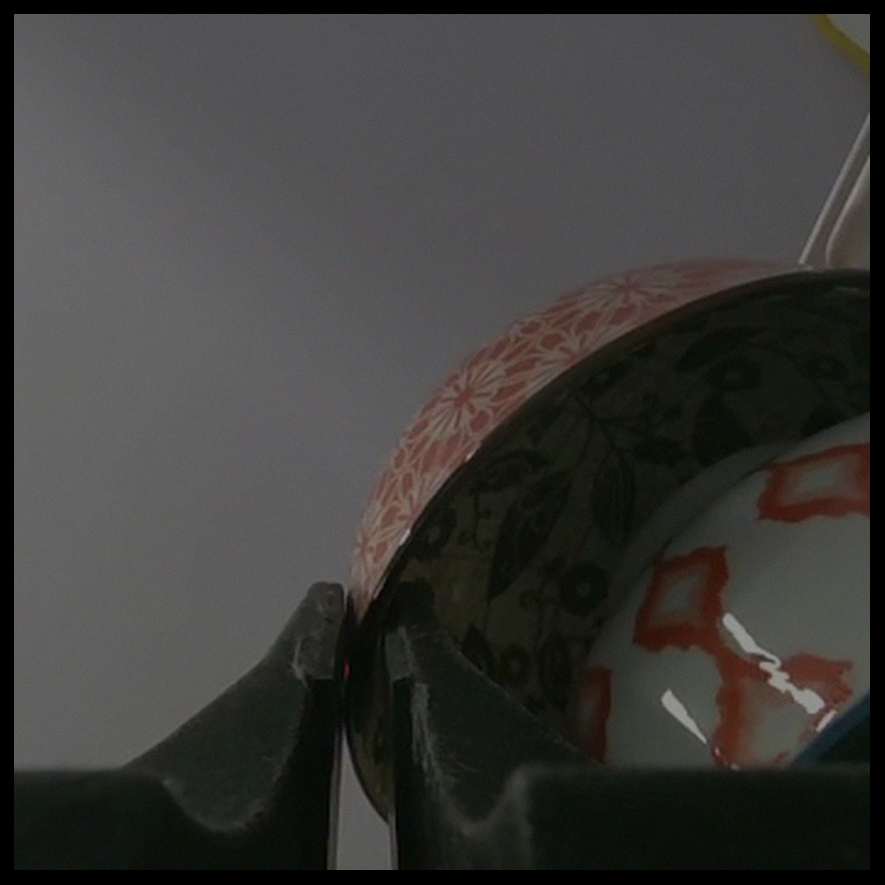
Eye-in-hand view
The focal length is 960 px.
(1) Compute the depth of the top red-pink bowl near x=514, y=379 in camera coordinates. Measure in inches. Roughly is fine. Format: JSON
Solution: {"answer_in": 5}
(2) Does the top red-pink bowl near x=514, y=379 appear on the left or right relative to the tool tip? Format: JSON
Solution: {"answer": "right"}
